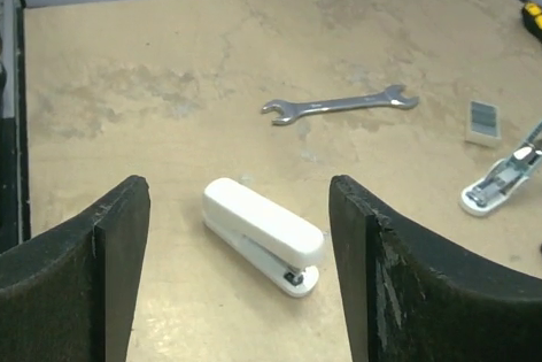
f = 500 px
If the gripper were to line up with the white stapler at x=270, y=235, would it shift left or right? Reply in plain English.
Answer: The lateral correction needed for the white stapler at x=270, y=235 is to the right.
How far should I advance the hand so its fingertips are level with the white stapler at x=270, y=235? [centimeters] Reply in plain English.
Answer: The along-axis distance from the fingertips to the white stapler at x=270, y=235 works out to 7.8 cm.
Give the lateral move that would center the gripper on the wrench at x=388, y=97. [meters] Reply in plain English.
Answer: The left-right offset of the wrench at x=388, y=97 with respect to the end effector is 0.158 m right.
